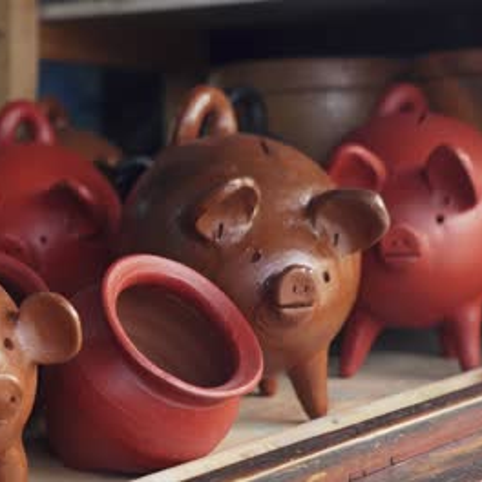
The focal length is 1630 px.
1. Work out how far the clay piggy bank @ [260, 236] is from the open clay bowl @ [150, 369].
13 cm.
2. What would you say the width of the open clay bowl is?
13 cm.
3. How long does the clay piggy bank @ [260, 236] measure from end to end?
20 cm.
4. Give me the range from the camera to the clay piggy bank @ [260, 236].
97 cm.
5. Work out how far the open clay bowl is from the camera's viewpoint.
88 cm.
